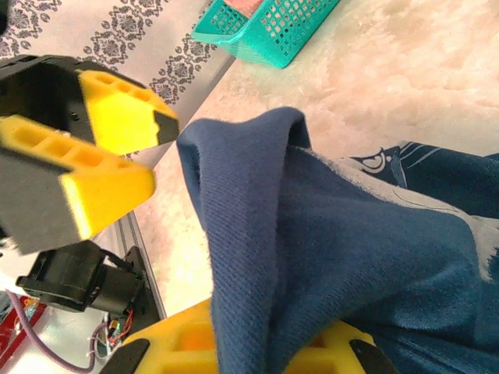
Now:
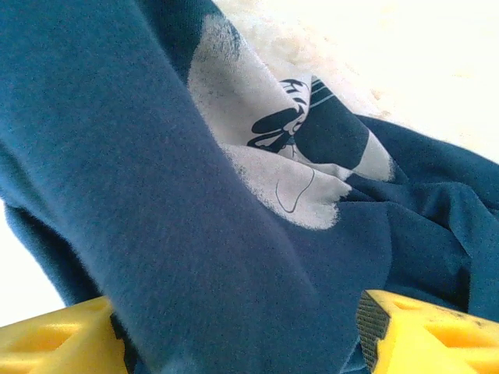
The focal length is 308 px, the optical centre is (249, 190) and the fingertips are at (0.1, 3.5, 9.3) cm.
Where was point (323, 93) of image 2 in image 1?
[420, 152]
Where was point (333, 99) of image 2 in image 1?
[439, 153]
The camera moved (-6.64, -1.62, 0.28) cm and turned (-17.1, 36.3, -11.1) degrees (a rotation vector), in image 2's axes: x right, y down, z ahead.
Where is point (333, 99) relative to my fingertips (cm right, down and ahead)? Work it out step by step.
Match in image 1: (439, 153)
Lens distortion: small
Corrected for the turn = (439, 153) rotated by (17.1, -36.3, 11.1) degrees = (240, 82)
Parallax in x = 240 - 333 = -93 px
Pixels from centre = 240 - 249 = -9 px
Depth = (focal length × move right - pixels from centre × move ahead) / parallax = (308 × (-6.64) - (-9) × 0.28) / (-93) = (-2045.12 - (-2.52)) / (-93) = -2042.6 / (-93) = 22.0 cm
Right of the camera = (x - centre x) × depth / focal length = (333 - 249) × 22.0 / 308 = 6.0 cm
Down from the camera = (y - centre y) × depth / focal length = (99 - 190) × 22.0 / 308 = -6.5 cm
Offset = (right, down, depth) - fingertips = (6.0, -6.5, 22.0) - (0.1, 3.5, 9.3) = (5.9, -10.0, 12.7) cm
Between the fingers? no
